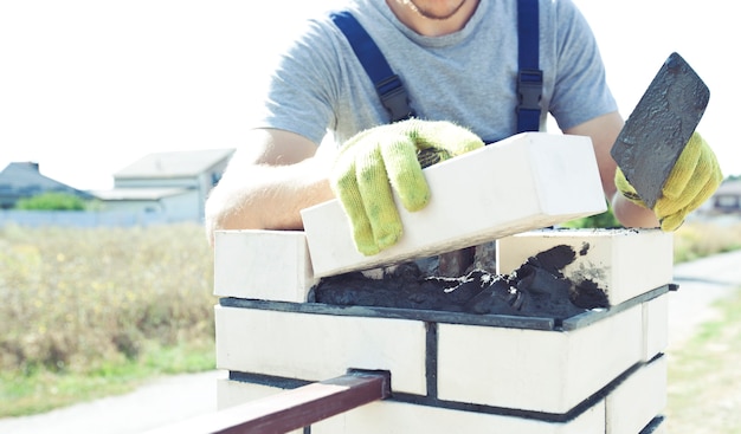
Compute the depth of the green work glove at (390,172) in camera coordinates.
1) 362.9 centimeters
2) 179.8 centimeters
3) 89.1 centimeters
3
Compute the depth of the black trowel in camera coordinates.
1) 67.7 centimeters
2) 96.9 centimeters
2
Compute the depth of the white brick at (475,201) in camera coordinates.
1) 139.2 centimeters
2) 88.8 centimeters
3) 36.1 centimeters
4) 56.7 centimeters
2
How wide does the green work glove at (390,172) measure?
1) 6.3 centimeters
2) 12.1 centimeters
2
Along its longest axis, how long is the white brick at (475,201)?
1) 25.9 centimeters
2) 16.1 centimeters
1
